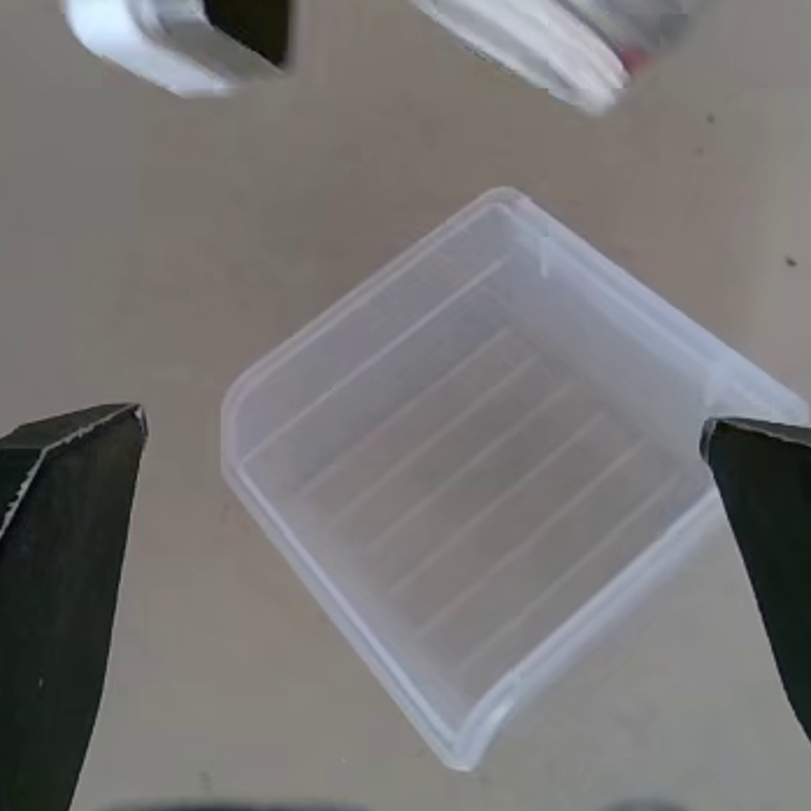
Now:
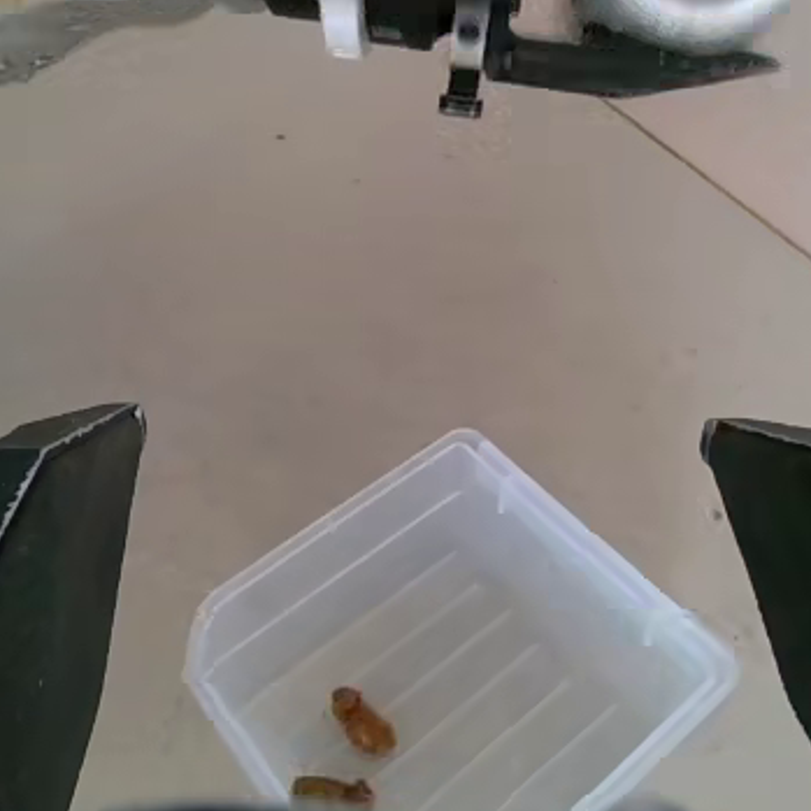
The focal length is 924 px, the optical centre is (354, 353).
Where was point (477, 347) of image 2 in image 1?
[516, 109]
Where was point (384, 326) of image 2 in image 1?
[412, 100]
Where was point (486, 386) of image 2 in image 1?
[528, 150]
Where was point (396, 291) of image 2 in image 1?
[423, 62]
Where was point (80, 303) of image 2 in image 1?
[93, 120]
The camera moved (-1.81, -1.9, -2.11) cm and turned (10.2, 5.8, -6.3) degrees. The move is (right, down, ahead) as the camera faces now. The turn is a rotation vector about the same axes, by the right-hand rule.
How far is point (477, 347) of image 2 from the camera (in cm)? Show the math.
Match in image 1: (516, 109)
Lens distortion: small
Corrected for the turn = (516, 109) rotated by (-10.2, -5.8, 6.3) degrees = (433, 294)
Disparity in y = 294 - 347 = -53 px
Pixels from centre = 294 - 353 = -59 px
Depth = (focal length · move down - pixels from centre · move ahead) / disparity = (924 · (-1.9) - (-59) · (-2.11)) / (-53) = (-1755.6 - 124.49) / (-53) = -1880.09 / (-53) = 35.5 cm
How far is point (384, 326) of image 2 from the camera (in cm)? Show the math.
Match in image 1: (412, 100)
Lens distortion: small
Corrected for the turn = (412, 100) rotated by (-10.2, -5.8, 6.3) degrees = (336, 273)
Disparity in y = 273 - 326 = -53 px
Pixels from centre = 273 - 353 = -80 px
Depth = (focal length · move down - pixels from centre · move ahead) / disparity = (924 · (-1.9) - (-80) · (-2.11)) / (-53) = (-1755.6 - 168.8) / (-53) = -1924.4 / (-53) = 36.3 cm
